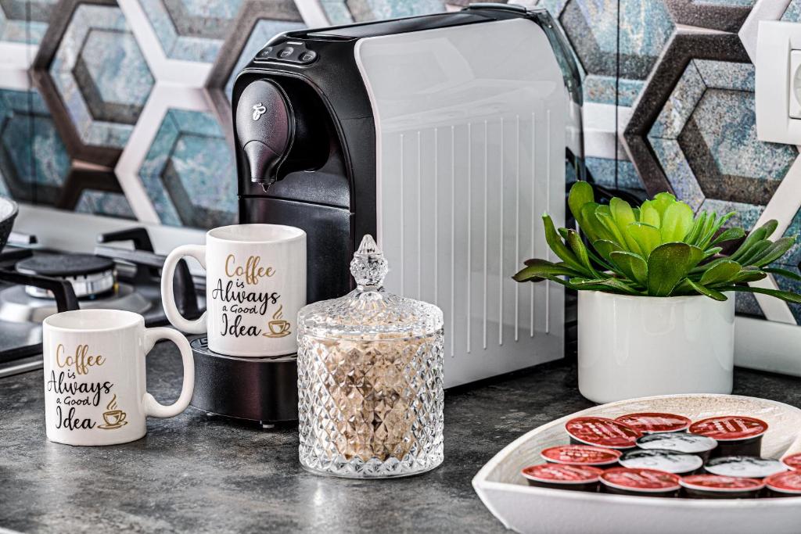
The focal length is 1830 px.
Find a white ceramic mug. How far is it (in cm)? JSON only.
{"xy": [103, 376], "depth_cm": 140.4}
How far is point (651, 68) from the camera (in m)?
1.679
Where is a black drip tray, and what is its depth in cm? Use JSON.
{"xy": [245, 386], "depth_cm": 145.8}
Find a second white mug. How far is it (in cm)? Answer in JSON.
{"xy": [246, 288], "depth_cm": 144.2}
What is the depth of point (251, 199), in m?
1.558
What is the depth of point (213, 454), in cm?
141.4
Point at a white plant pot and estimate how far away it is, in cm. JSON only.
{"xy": [654, 345], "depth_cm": 149.1}
